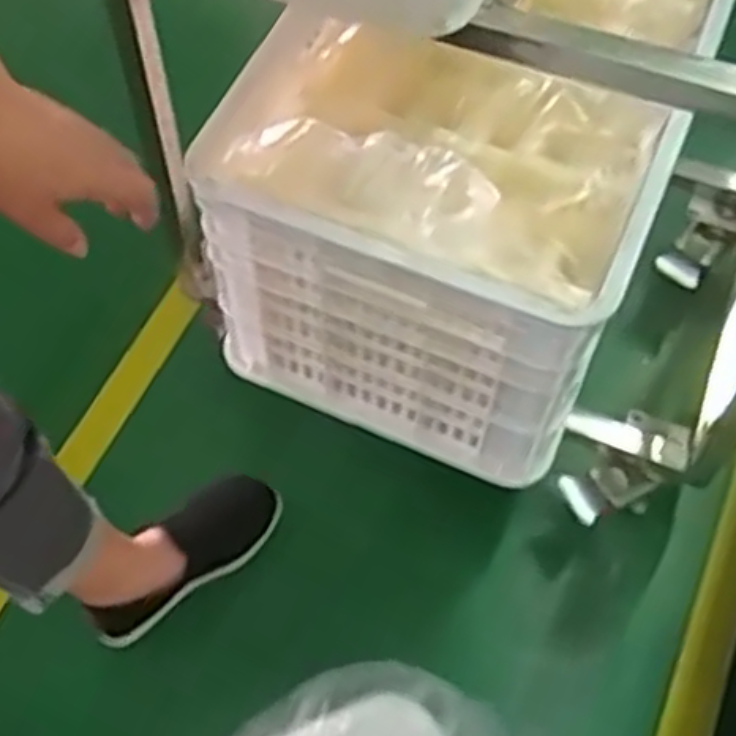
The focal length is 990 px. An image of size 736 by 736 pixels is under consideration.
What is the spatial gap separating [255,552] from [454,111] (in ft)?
1.646

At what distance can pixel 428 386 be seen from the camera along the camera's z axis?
3.036ft

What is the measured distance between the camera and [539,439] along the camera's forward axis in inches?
36.56

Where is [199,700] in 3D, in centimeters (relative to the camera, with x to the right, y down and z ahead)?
(-17.2, 33.7, 102.3)

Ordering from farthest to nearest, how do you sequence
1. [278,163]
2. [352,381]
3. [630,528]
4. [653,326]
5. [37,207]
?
[653,326]
[630,528]
[352,381]
[278,163]
[37,207]

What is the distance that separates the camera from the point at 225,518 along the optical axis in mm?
1063

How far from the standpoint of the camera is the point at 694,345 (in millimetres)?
1266

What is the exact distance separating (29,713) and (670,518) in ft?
2.246

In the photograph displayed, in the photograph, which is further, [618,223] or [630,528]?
[630,528]

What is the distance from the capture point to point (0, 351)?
0.929 m

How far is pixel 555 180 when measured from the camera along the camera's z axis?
0.826 m

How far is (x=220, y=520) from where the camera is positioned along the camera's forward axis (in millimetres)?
1063

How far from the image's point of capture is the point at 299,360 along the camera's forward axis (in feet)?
3.261

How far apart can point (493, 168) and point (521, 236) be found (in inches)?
3.41

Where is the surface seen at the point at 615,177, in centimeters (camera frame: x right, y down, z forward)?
(20.6, -16.0, 83.1)

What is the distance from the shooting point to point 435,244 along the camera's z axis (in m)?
0.781

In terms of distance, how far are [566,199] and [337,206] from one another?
7.28 inches

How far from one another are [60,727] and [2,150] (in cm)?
70.1

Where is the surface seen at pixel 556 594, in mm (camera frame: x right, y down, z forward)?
(207, 248, 1126)

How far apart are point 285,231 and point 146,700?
52.9 cm

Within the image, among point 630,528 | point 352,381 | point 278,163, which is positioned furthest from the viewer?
point 630,528

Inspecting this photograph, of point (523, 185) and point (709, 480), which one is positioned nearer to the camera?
point (523, 185)

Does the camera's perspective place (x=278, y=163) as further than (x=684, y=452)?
No
